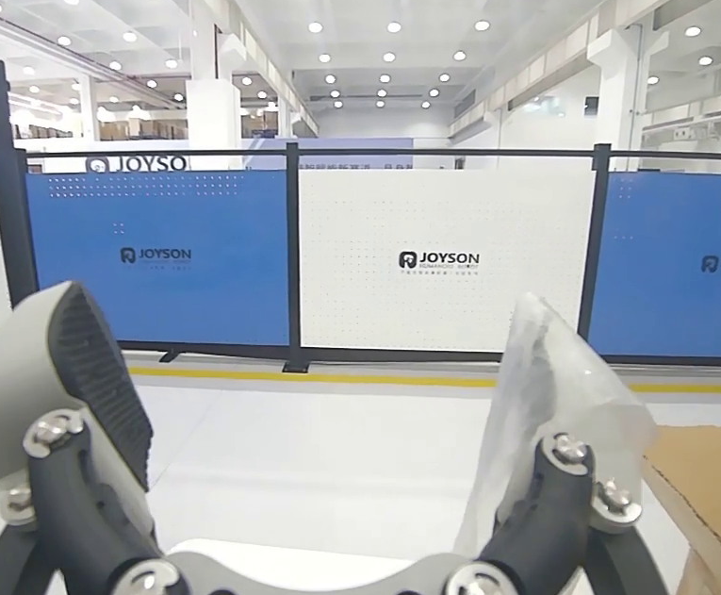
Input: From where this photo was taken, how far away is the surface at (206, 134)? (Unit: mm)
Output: 8426
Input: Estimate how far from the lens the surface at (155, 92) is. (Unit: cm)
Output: 930.1
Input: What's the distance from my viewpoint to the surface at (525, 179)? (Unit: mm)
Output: 2212
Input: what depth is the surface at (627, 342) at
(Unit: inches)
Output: 94.8
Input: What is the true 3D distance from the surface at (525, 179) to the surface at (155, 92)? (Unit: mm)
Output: 9625
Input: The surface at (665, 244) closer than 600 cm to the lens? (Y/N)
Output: Y
